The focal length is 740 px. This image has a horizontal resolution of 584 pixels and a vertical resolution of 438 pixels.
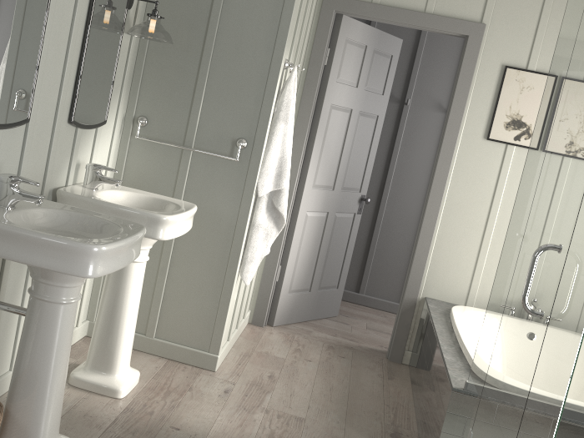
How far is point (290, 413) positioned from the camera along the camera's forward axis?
12.0 ft

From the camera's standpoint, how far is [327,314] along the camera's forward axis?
5.52 metres

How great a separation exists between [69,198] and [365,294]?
11.6 feet

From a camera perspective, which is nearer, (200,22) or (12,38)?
(12,38)

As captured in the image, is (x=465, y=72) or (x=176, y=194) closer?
(x=176, y=194)

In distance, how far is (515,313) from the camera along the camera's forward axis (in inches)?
103

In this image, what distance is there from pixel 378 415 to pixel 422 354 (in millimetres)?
572

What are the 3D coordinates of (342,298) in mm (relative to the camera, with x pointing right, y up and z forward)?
(412, -654, 6179)

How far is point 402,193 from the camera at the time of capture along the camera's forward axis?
605cm

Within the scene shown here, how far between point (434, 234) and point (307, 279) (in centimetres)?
95

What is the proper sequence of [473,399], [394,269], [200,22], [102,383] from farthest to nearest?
1. [394,269]
2. [200,22]
3. [102,383]
4. [473,399]

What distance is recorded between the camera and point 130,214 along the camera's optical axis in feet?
10.1

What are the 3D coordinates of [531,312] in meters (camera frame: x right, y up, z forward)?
(0.71, -0.28, 2.26)

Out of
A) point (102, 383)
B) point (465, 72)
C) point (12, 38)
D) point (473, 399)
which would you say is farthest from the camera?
point (465, 72)

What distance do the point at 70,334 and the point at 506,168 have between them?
119 inches

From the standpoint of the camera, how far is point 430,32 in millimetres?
5875

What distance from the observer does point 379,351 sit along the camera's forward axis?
5015 millimetres

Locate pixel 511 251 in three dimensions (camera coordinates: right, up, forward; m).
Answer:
(0.83, -0.12, 2.88)

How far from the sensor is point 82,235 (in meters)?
2.70

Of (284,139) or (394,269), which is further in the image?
(394,269)

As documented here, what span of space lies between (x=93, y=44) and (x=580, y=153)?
2.01 metres

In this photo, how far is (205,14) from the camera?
3.73m

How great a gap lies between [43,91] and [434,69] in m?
3.79
